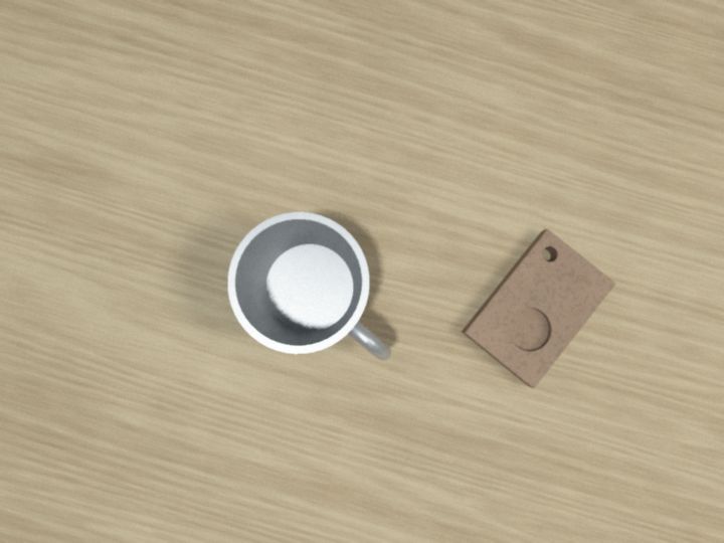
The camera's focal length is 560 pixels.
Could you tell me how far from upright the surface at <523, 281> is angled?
90 deg

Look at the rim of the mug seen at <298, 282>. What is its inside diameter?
74 mm

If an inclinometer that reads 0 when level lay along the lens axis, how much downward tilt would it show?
86 deg

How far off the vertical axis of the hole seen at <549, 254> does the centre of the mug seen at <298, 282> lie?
169 mm

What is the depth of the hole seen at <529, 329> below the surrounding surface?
6 mm

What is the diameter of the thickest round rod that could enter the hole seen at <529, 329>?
30 mm

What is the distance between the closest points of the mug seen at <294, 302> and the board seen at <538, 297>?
58 mm

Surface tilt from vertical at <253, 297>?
5 deg

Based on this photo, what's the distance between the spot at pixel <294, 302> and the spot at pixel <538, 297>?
170 mm

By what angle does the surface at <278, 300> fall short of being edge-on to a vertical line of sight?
90 deg

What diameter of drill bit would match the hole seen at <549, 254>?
11 mm

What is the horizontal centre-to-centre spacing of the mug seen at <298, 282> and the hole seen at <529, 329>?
155 mm

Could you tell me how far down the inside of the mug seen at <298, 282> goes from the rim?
72 mm

